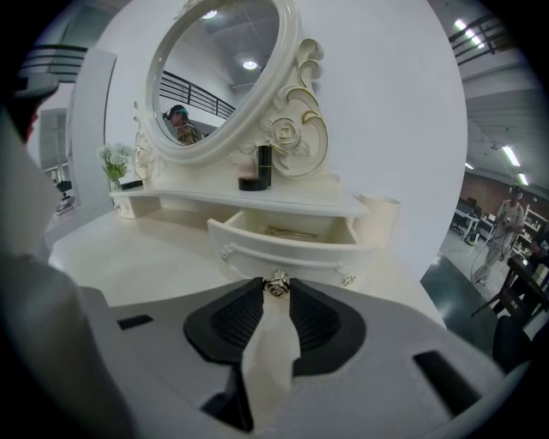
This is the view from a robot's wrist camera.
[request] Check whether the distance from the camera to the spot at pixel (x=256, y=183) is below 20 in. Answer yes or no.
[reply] Yes
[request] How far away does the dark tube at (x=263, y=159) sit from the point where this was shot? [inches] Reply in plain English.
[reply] The dark tube at (x=263, y=159) has a depth from the camera of 9.1 in.
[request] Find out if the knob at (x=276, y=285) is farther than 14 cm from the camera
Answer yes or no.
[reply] No
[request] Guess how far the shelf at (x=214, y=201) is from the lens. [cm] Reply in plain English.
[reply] Seen from the camera, the shelf at (x=214, y=201) lies at a depth of 18.3 cm.
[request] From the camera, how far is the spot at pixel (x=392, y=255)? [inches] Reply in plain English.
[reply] In camera coordinates, the spot at pixel (x=392, y=255) has a depth of 7.5 in.
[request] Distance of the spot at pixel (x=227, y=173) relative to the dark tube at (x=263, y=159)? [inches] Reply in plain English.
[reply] The real-world distance between the dark tube at (x=263, y=159) and the spot at pixel (x=227, y=173) is approximately 4.7 in.
